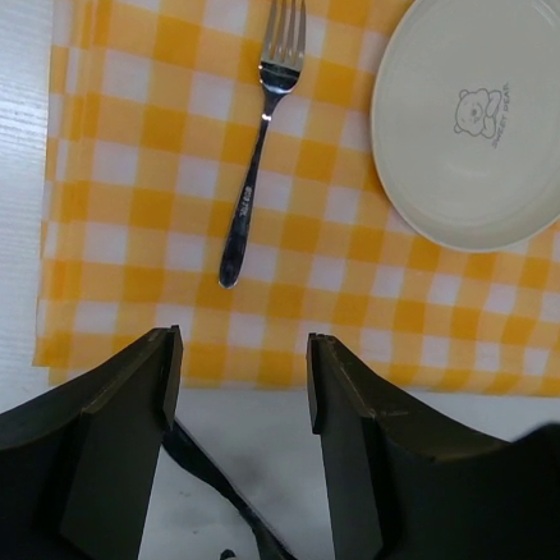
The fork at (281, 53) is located 8.9 in from the end effector's fingertips.
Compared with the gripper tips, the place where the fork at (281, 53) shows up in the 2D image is higher.
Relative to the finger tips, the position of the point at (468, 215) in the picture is higher.
